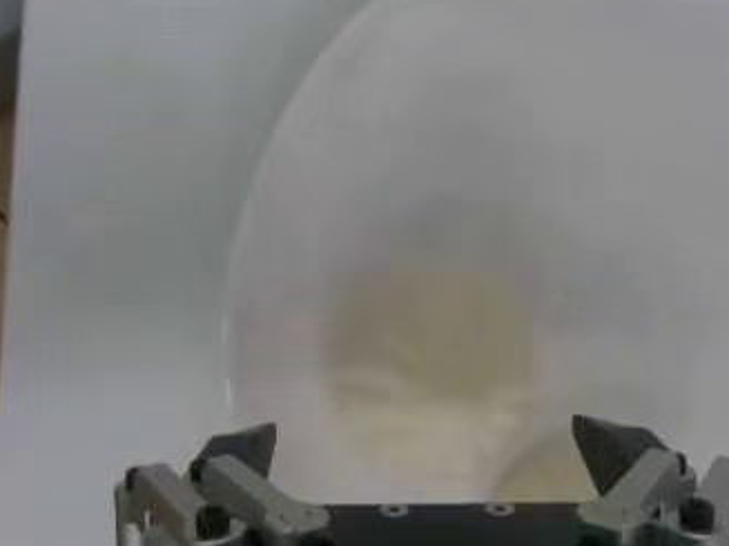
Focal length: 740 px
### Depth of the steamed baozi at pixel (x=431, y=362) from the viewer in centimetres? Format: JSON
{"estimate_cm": 28.7}

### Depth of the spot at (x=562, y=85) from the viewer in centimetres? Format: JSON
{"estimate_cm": 27.9}

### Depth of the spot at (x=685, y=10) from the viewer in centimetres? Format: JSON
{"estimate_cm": 27.2}

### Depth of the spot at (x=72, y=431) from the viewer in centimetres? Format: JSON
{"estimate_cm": 27.6}

